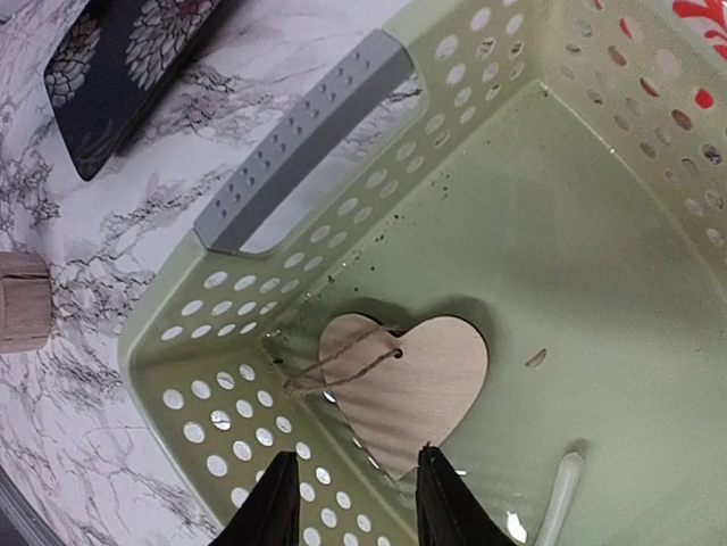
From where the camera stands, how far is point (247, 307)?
0.16 meters

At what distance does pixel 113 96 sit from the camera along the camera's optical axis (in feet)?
0.78

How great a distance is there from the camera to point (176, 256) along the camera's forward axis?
0.370ft

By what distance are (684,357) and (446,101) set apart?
15.0cm

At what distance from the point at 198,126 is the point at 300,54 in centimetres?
7.7

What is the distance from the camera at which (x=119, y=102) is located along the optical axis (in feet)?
0.77

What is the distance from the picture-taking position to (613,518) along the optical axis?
13.4 cm

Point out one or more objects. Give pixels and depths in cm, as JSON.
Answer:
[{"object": "wooden heart", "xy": [403, 387], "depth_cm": 16.7}, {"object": "black tray", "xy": [125, 57], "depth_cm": 23.9}, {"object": "grey handle", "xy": [301, 137], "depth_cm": 10.0}]

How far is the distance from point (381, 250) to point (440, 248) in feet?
0.09

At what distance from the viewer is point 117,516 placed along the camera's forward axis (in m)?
0.25

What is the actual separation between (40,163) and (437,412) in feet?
1.35

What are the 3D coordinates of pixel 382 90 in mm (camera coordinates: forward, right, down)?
(101, 8, -50)

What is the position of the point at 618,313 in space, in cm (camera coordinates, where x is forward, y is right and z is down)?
(14.0, 11.3, 1.8)

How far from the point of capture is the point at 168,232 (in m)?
0.22

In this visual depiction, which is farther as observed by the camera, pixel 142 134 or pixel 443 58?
pixel 142 134

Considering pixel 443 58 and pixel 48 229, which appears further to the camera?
pixel 48 229

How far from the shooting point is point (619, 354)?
0.457 feet

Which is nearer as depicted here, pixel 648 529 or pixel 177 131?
pixel 648 529
